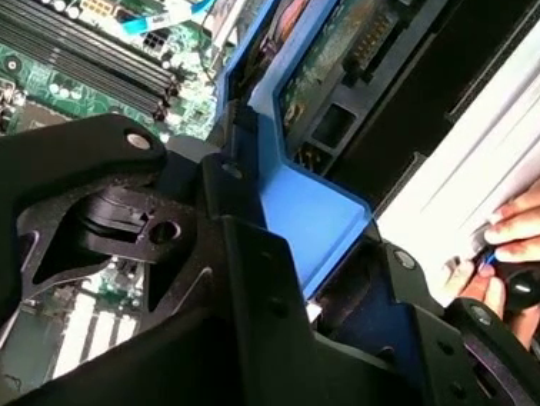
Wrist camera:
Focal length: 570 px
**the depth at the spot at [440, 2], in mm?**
116 mm.

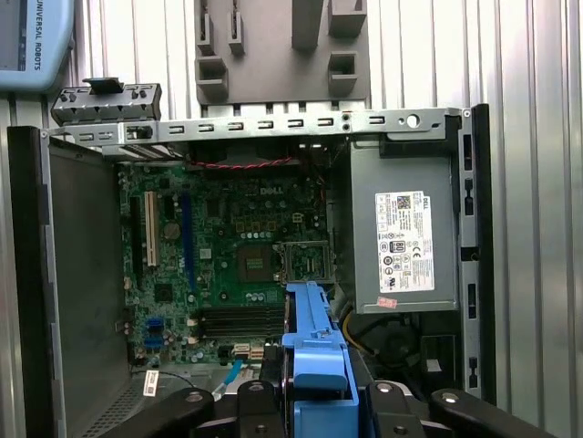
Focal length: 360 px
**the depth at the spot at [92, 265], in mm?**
365 mm.

